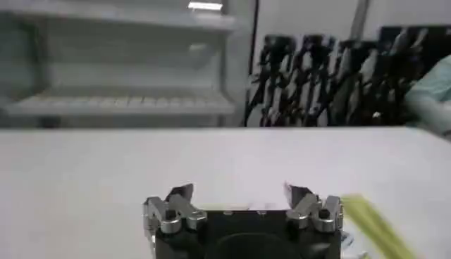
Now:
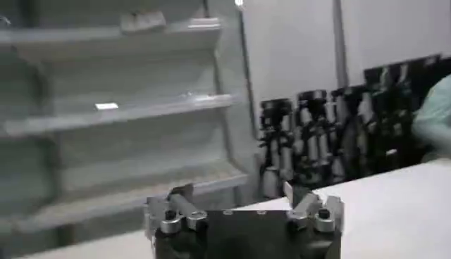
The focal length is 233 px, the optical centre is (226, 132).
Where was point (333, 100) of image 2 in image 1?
[340, 52]
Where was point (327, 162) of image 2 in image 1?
[314, 111]
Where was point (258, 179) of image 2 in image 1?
[245, 114]
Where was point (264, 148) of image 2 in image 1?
[257, 85]
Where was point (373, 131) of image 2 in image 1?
[367, 92]
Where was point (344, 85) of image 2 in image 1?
[355, 37]
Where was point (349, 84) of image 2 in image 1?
[361, 38]
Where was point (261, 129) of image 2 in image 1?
[258, 64]
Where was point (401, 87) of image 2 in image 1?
[411, 53]
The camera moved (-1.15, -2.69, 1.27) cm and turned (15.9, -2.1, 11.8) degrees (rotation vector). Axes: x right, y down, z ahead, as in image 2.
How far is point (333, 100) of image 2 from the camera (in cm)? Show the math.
Match in image 1: (340, 52)
Lens distortion: small
With the camera's turn undone = (340, 52) rotated by (-15.9, 2.1, -11.8) degrees = (331, 97)
Parallax in y = 97 - 100 = -3 px, too small to triangulate
Depth ≈ 156.1 cm
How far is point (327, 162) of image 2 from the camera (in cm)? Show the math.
Match in image 1: (314, 111)
Lens distortion: small
With the camera's turn undone = (314, 111) rotated by (-15.9, 2.1, -11.8) degrees = (325, 157)
Parallax in y = 157 - 162 = -5 px, too small to triangulate
Depth ≈ 141.0 cm
